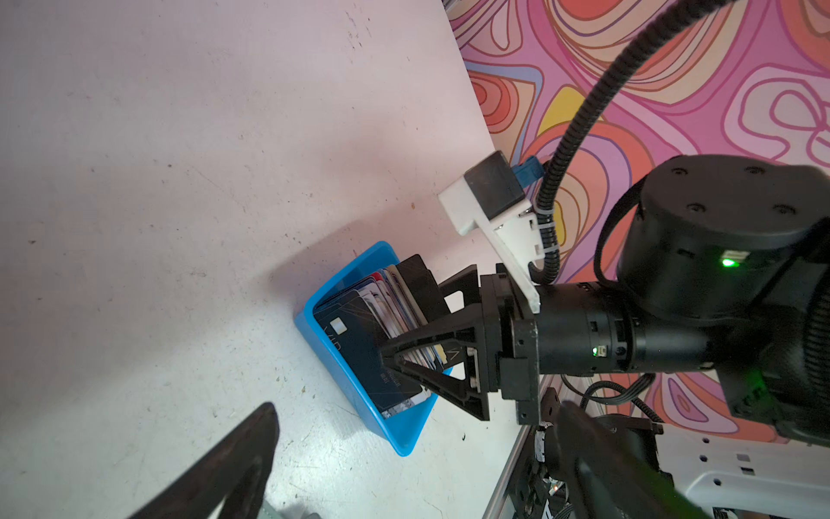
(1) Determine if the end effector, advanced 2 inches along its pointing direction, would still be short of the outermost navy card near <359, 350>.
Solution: Yes
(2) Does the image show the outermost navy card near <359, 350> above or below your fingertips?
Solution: Above
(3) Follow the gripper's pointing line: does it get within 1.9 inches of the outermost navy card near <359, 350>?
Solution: No
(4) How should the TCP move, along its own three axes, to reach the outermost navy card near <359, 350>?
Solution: 1.6 inches to the left, 2.7 inches down and 4.1 inches forward
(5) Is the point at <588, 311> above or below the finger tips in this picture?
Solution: Above
